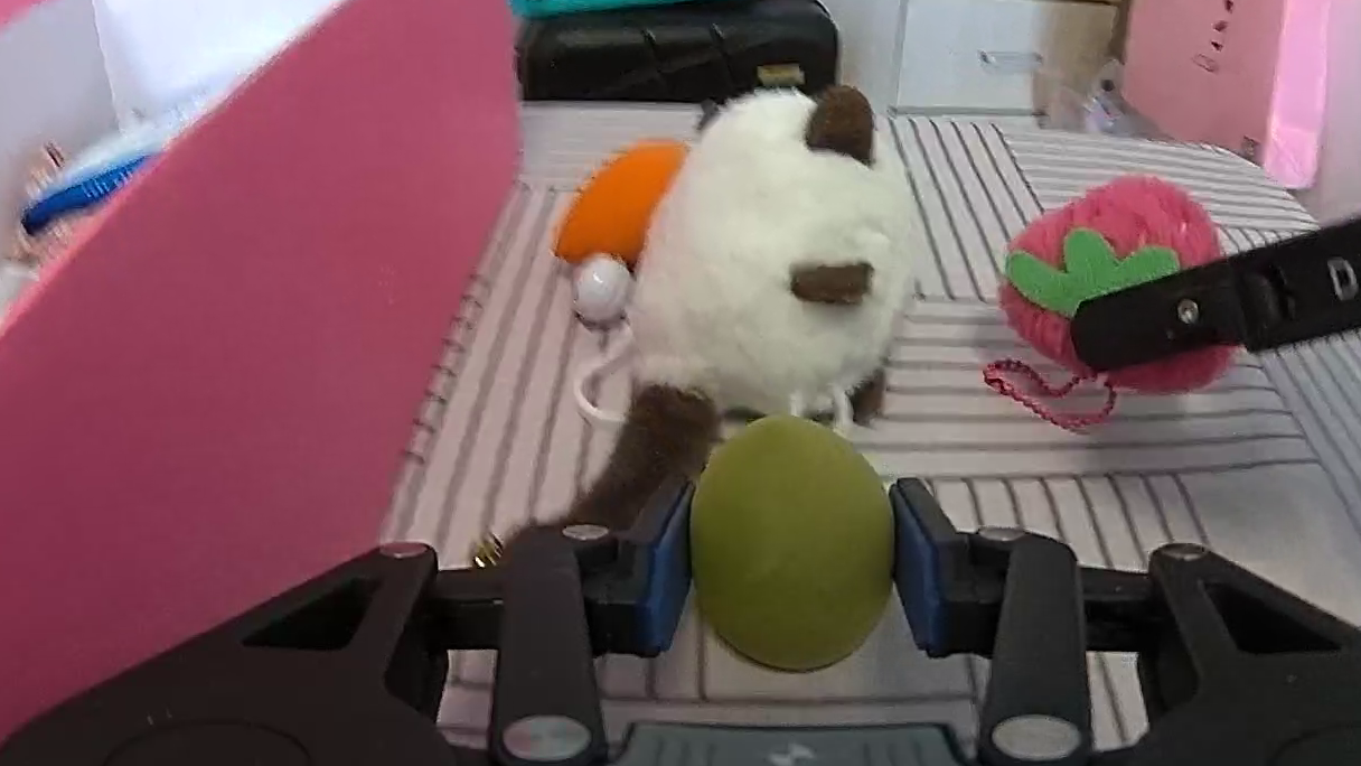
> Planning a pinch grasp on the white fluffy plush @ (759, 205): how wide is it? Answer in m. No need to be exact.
0.06
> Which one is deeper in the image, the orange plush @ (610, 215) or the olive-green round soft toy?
orange plush
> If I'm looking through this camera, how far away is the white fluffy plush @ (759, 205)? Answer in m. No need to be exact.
0.19
